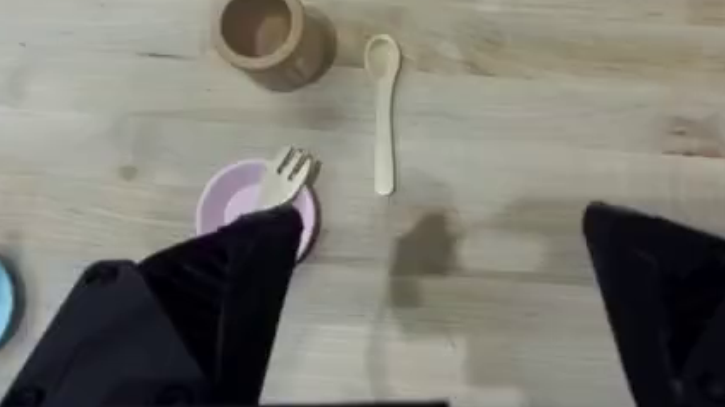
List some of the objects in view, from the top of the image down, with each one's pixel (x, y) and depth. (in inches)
wooden spoon: [382, 53], 17.0 in
wooden fork: [288, 171], 16.1 in
pink plate: [231, 194], 16.6 in

